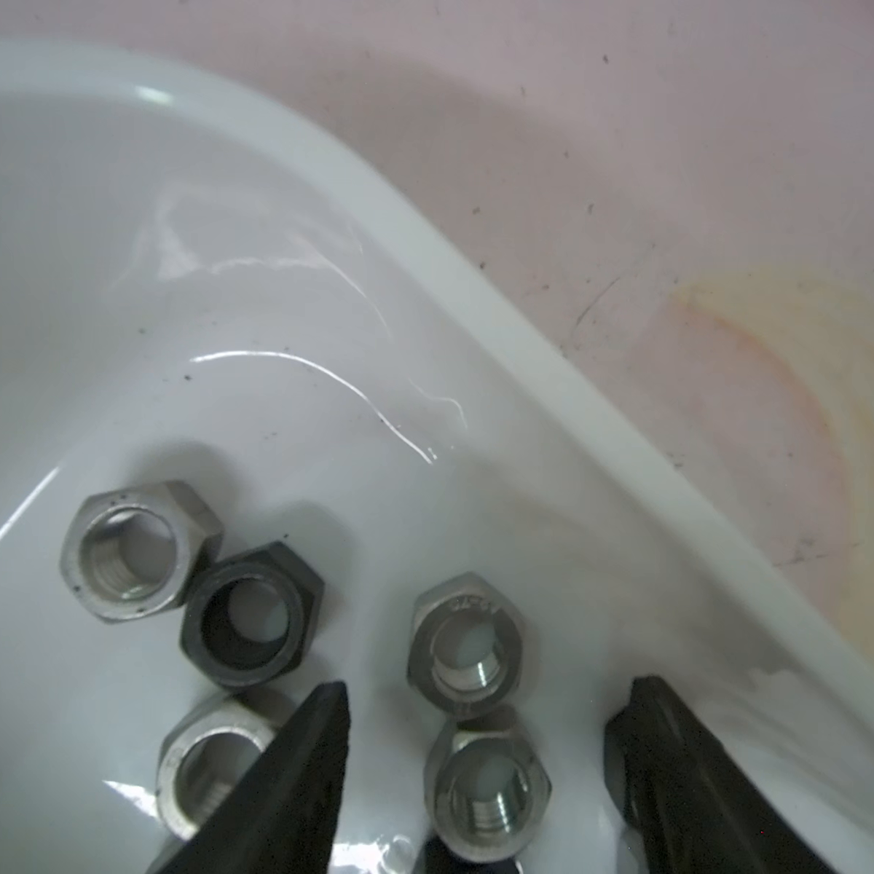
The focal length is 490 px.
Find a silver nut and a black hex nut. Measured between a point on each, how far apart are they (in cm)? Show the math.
Silver nut: at (144, 535), depth ≈ 9.9 cm
Black hex nut: at (241, 663), depth ≈ 10.0 cm
Offset in the image plane ≈ 3.1 cm
Depth offset = 10.0 − 9.9 = 0.1 cm
Distance = √(offset in the image plane² + depth offset²) = √(3.1² + 0.1²) = 3.1 cm
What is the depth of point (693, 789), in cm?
6.9
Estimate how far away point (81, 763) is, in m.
0.101
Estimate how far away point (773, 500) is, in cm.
12.6
